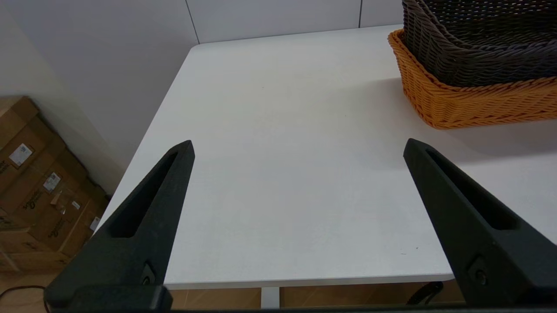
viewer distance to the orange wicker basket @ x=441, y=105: 360 mm
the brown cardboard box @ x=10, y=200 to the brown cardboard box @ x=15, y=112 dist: 256 mm
